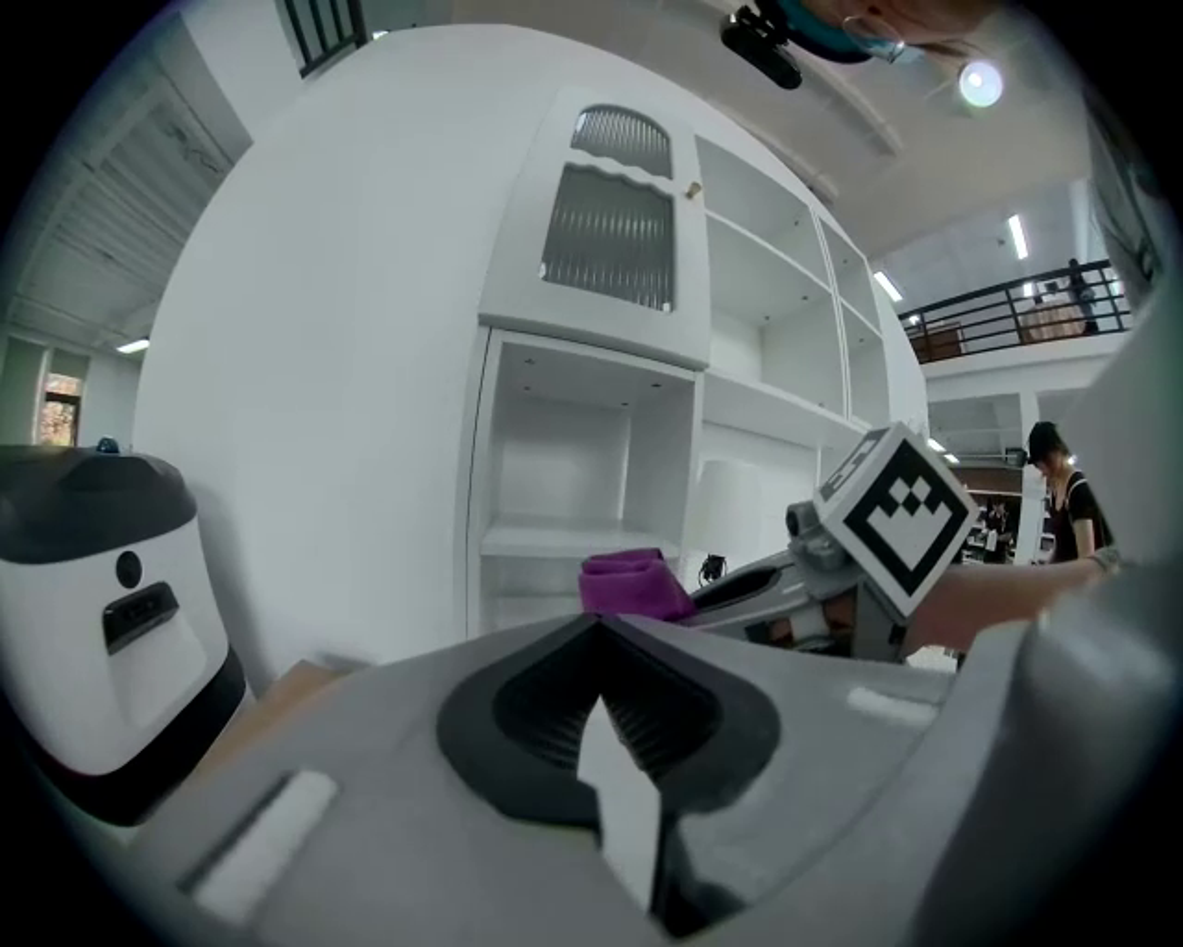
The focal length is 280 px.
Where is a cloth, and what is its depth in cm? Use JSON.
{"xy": [629, 581], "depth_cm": 17.4}
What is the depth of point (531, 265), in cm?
27.8
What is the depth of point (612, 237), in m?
0.305
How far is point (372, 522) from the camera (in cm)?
45.5
